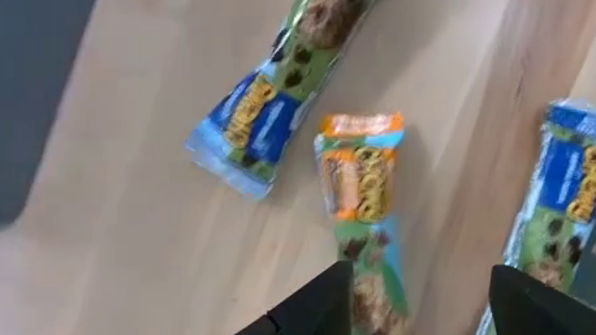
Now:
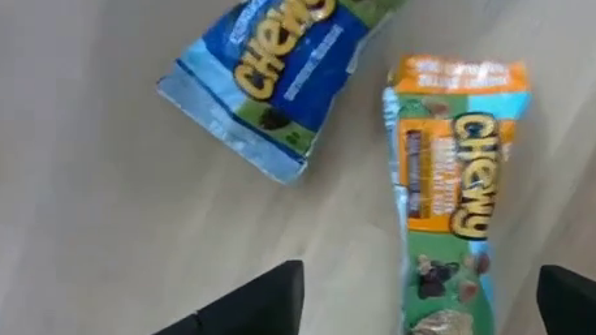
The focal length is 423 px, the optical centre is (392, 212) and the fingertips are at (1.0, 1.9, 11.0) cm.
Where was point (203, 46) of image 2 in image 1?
[208, 120]
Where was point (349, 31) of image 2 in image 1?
[288, 105]
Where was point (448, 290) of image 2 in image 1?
[361, 259]
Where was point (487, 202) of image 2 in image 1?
[378, 198]
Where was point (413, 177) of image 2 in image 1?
[332, 188]
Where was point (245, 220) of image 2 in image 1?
[236, 226]
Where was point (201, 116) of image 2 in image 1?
[207, 162]
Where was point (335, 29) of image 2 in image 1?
[279, 104]
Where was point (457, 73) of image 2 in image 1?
[359, 123]
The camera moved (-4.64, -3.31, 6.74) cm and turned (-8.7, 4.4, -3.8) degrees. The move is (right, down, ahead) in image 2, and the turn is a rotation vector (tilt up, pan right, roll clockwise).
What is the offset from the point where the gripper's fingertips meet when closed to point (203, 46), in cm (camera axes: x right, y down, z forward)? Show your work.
Same point in image 1: (208, 120)
Lens distortion: small
Without the rotation = (208, 120) rotated by (8.7, -4.4, 3.8) degrees = (167, 30)
Parallax in x = 167 - 203 = -36 px
Pixels from centre = 167 - 392 = -225 px
Depth = (focal length × move right - pixels from centre × move ahead) / parallax = (423 × (-4.64) - (-225) × 6.74) / (-36) = (-1962.72 - (-1516.5)) / (-36) = -446.22 / (-36) = 12.4 cm
Right of the camera = (x - centre x) × depth / focal length = (203 - 392) × 12.4 / 423 = -5.5 cm
Down from the camera = (y - centre y) × depth / focal length = (46 - 212) × 12.4 / 423 = -4.9 cm
Offset = (right, down, depth) - fingertips = (-5.5, -4.9, 12.4) - (1.0, 1.9, 11.0) = (-6.5, -6.8, 1.4) cm
Between the fingers? no
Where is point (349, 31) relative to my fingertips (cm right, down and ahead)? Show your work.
Same point in image 1: (288, 105)
Lens distortion: small
Without the rotation = (288, 105) rotated by (8.7, -4.4, 3.8) degrees = (256, 22)
Parallax in x = 256 - 349 = -93 px
Pixels from centre = 256 - 392 = -136 px
Depth = (focal length × move right - pixels from centre × move ahead) / parallax = (423 × (-4.64) - (-136) × 6.74) / (-93) = (-1962.72 - (-916.64)) / (-93) = -1046.08 / (-93) = 11.2 cm
Right of the camera = (x - centre x) × depth / focal length = (349 - 392) × 11.2 / 423 = -1.1 cm
Down from the camera = (y - centre y) × depth / focal length = (31 - 212) × 11.2 / 423 = -4.8 cm
Offset = (right, down, depth) - fingertips = (-1.1, -4.8, 11.2) - (1.0, 1.9, 11.0) = (-2.1, -6.7, 0.2) cm
Between the fingers? no
